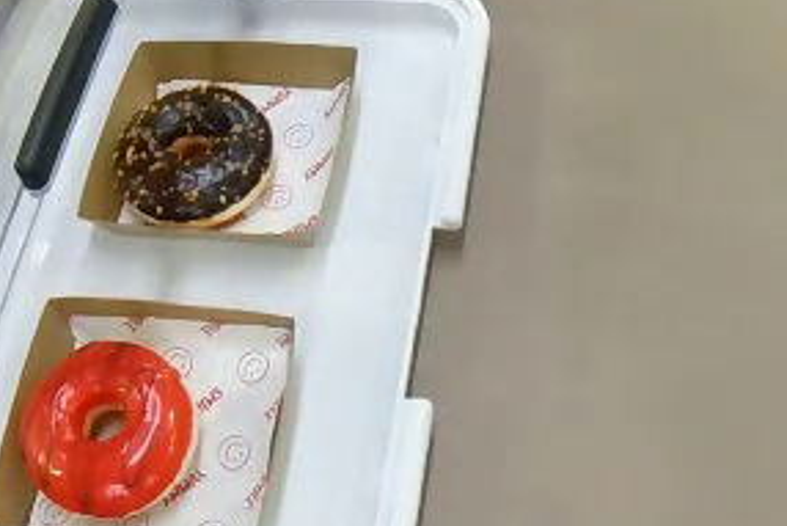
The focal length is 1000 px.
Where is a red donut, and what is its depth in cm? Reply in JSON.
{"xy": [108, 381], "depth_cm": 48.6}
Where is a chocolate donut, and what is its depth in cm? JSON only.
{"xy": [193, 152], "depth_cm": 55.3}
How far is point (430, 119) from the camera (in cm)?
57.7
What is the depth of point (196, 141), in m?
0.56
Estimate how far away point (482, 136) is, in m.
0.58
